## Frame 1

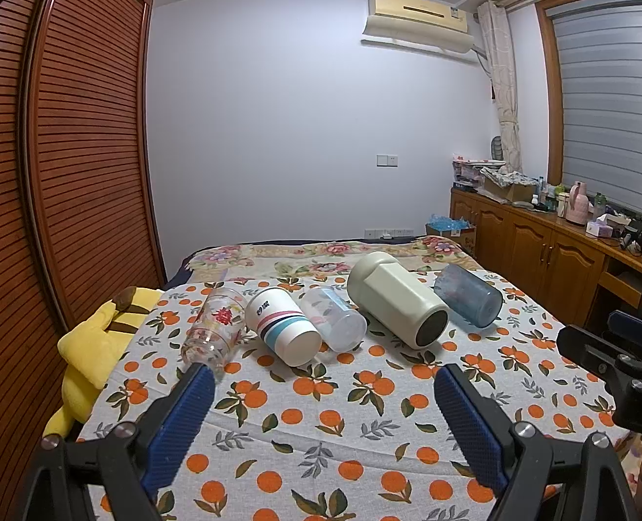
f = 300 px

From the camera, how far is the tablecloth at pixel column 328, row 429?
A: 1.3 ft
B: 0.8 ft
B
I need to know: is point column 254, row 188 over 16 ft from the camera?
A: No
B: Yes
A
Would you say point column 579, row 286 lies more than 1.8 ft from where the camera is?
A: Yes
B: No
A
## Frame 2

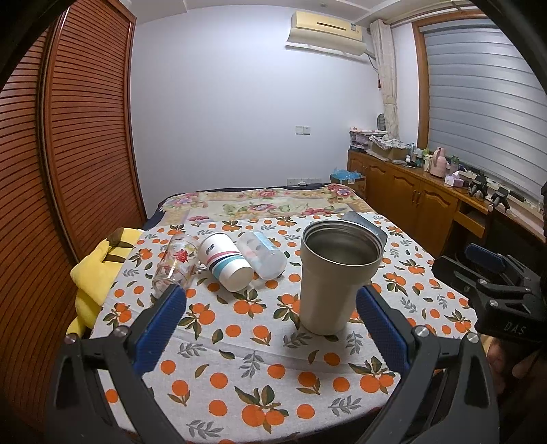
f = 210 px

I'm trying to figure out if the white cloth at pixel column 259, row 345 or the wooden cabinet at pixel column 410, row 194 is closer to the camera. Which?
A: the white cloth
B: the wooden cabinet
A
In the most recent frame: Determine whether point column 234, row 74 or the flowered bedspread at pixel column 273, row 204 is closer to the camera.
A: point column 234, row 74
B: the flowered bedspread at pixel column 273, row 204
B
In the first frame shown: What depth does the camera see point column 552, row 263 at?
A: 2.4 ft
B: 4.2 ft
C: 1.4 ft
B
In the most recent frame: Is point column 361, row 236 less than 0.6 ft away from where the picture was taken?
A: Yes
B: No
B
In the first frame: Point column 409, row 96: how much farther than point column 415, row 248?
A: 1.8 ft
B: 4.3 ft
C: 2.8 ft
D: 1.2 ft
A
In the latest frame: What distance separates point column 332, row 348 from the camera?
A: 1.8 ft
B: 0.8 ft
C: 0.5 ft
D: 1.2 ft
B
